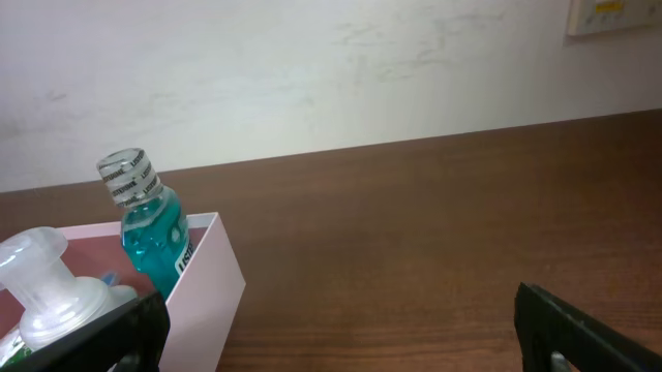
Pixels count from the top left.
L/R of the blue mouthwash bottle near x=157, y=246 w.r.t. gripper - left
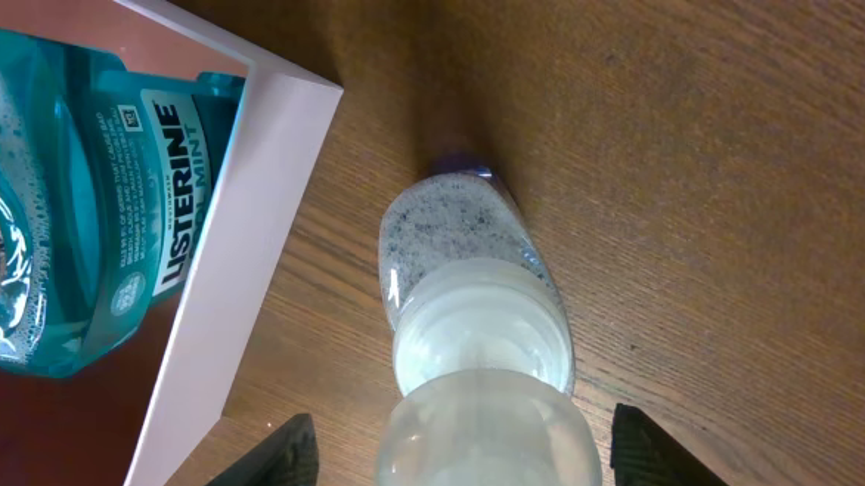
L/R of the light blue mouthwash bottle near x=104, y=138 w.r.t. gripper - left
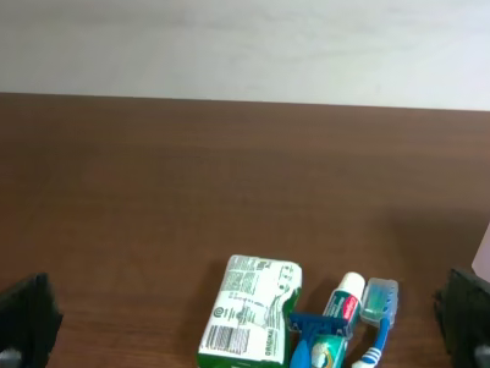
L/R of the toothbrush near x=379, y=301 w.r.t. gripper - right
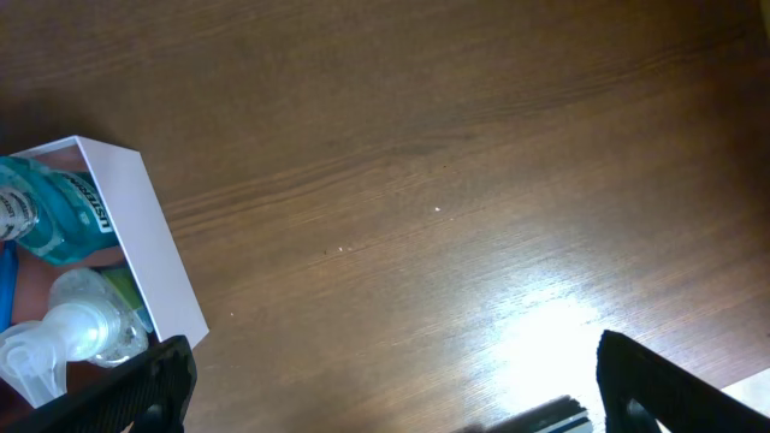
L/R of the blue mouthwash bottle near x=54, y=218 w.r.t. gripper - left
